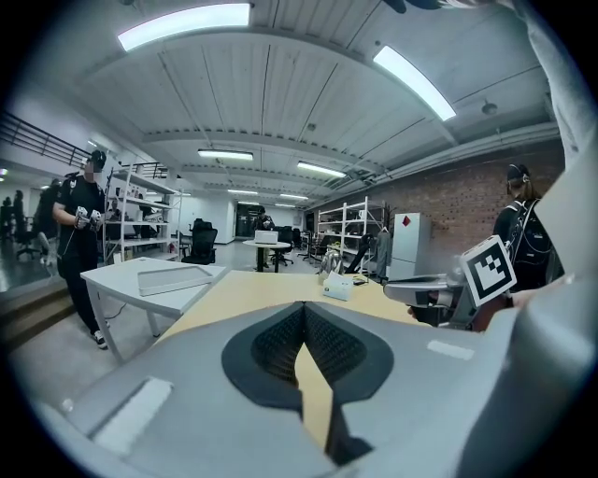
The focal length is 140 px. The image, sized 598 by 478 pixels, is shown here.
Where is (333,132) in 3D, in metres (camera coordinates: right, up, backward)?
(0.599, 1.866, -2.180)

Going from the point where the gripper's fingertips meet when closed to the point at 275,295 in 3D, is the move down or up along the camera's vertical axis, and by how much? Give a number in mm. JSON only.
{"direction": "down", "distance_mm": 235}

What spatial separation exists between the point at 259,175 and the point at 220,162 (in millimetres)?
1428

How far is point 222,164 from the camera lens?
3.164 m

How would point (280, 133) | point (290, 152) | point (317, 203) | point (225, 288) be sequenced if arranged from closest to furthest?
point (225, 288)
point (280, 133)
point (290, 152)
point (317, 203)

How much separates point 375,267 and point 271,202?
436.3 cm

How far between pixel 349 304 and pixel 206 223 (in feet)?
9.509

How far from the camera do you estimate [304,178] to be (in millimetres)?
4601

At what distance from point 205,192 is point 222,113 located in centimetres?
406.8

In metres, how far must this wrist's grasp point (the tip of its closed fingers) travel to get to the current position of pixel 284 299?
0.558

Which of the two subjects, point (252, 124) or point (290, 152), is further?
point (290, 152)

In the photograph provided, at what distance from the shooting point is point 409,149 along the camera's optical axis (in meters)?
2.191

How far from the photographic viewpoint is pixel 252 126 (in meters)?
2.105

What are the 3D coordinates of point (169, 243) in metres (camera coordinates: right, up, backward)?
(-3.465, -0.214, -2.966)

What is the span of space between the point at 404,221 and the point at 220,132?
3.830m

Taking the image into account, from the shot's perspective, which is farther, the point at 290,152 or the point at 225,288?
the point at 290,152

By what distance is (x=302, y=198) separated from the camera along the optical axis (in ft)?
17.931

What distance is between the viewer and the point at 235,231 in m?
5.537

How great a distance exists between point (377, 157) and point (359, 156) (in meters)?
0.443

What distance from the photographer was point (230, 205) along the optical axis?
5315mm

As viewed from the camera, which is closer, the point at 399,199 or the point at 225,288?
the point at 225,288

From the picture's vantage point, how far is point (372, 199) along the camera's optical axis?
12.374 ft

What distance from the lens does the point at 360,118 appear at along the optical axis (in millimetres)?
1726

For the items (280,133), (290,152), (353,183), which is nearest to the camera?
(280,133)

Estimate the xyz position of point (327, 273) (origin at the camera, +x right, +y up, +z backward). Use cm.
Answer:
(16.4, -22.5, -81.0)

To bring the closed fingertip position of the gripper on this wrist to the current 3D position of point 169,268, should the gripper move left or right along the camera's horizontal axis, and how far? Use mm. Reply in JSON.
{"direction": "left", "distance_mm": 770}

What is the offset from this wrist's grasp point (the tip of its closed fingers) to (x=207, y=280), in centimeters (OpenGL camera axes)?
(-48.9, -18.5, -53.4)
